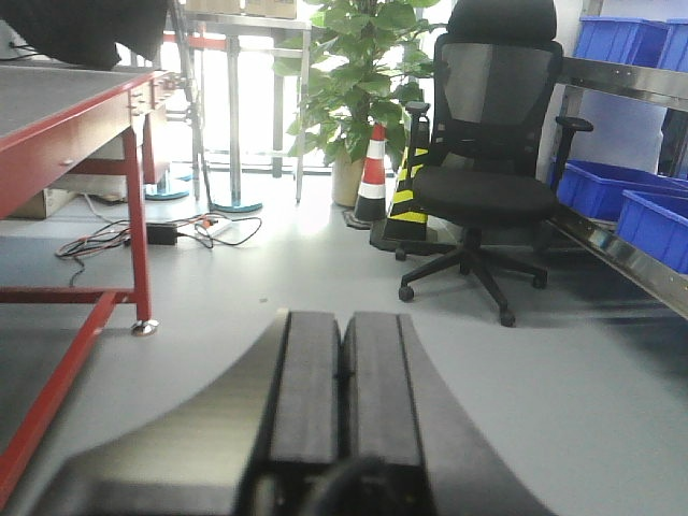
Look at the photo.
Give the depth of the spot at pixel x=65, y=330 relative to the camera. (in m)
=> 1.65
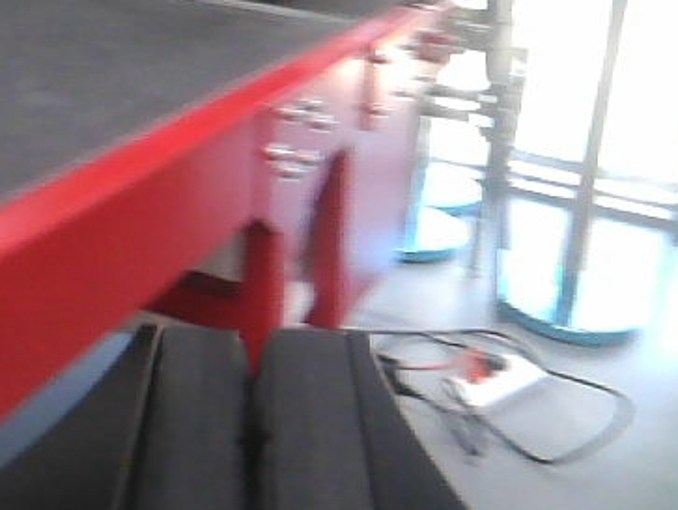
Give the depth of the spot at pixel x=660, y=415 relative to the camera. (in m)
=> 1.80
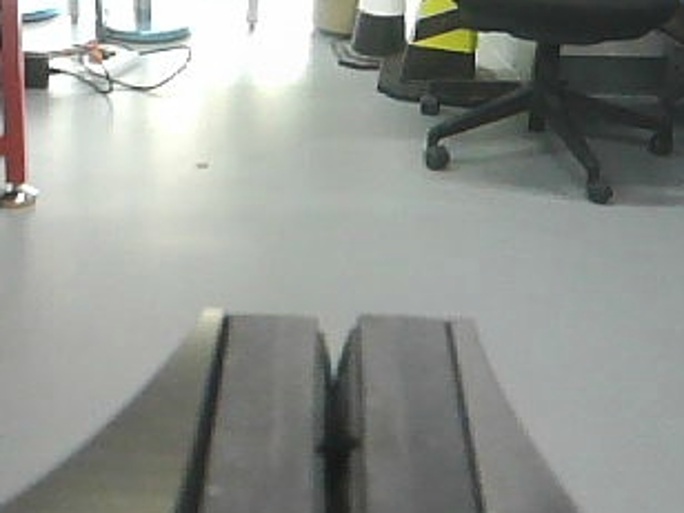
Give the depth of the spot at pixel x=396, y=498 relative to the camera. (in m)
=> 0.09
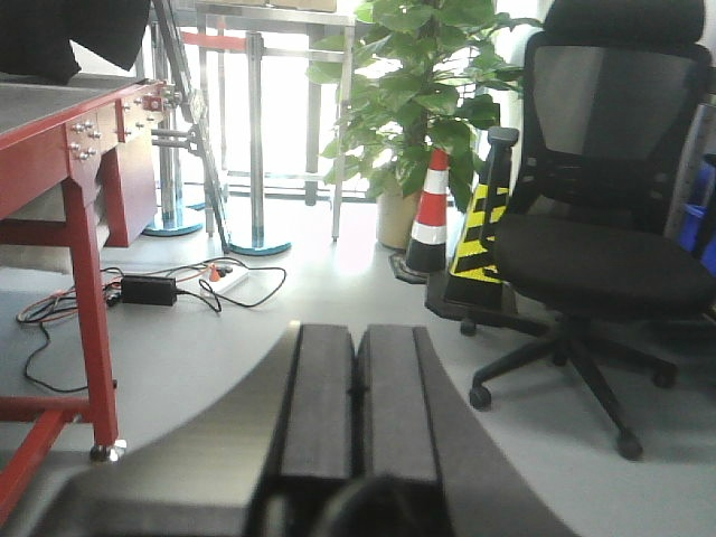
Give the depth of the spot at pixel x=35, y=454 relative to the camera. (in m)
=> 1.05
